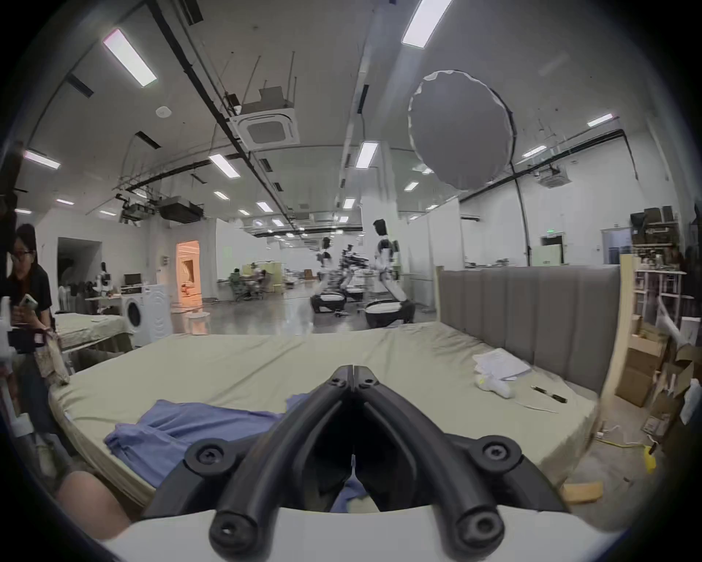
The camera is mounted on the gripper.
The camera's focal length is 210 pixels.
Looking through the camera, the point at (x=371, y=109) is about 4.54 m away.
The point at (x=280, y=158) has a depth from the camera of 6.66 m.
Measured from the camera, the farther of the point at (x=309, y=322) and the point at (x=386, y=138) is the point at (x=386, y=138).
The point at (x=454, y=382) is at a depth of 0.57 m.
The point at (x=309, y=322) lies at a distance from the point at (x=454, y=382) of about 3.30 m.
